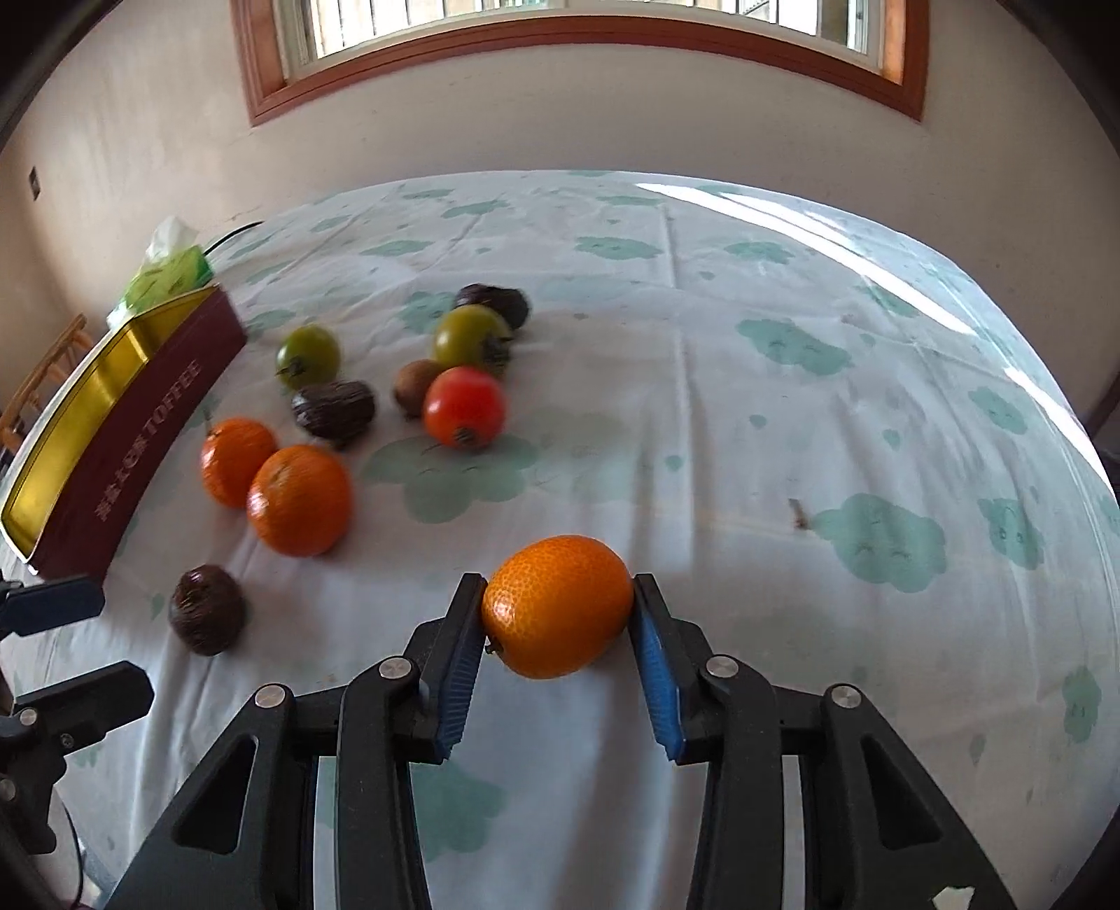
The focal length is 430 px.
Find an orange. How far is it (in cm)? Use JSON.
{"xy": [558, 601], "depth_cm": 9.6}
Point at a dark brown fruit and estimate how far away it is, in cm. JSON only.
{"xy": [414, 380], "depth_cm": 17.1}
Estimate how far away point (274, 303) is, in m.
0.278
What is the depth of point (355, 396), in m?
0.164
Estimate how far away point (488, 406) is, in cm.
15.5
